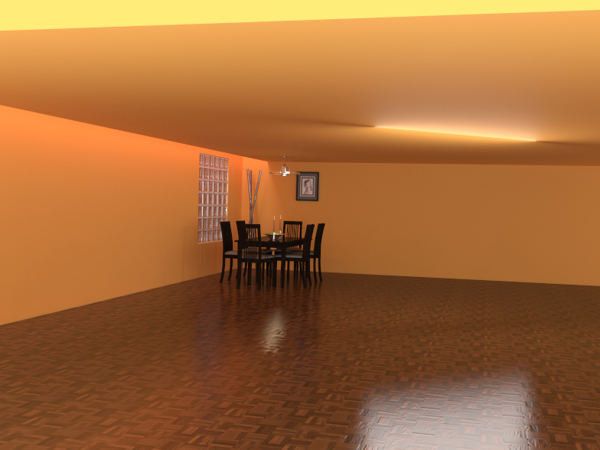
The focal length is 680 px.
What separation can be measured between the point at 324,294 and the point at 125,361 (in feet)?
12.5

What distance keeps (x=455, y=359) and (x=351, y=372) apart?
87 centimetres

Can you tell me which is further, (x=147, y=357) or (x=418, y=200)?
(x=418, y=200)

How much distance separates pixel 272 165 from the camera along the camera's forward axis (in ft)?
35.5

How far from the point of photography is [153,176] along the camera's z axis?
8.10 metres

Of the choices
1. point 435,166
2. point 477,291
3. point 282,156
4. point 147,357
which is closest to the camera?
point 147,357

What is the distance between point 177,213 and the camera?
28.7 ft

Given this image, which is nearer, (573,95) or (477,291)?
(573,95)

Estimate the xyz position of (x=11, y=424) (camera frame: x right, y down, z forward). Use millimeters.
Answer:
(-1342, 929, 3237)

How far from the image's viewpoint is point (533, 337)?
5.57 meters

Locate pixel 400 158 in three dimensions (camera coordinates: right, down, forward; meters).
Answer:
(1.38, -0.91, 9.24)

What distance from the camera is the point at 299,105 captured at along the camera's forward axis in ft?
14.7

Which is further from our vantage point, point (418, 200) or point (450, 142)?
point (418, 200)

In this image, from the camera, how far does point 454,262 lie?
1008 cm

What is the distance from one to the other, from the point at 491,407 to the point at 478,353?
1.35m

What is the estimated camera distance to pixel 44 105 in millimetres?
4957

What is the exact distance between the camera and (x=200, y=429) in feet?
10.5

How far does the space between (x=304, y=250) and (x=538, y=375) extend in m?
4.58

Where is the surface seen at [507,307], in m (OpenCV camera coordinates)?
(2.25, 0.89, 7.28)

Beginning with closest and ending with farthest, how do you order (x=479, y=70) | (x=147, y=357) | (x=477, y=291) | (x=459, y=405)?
(x=479, y=70) < (x=459, y=405) < (x=147, y=357) < (x=477, y=291)

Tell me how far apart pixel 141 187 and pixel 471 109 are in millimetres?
4546

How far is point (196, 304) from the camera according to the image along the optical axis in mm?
7042

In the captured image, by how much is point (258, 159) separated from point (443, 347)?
583cm
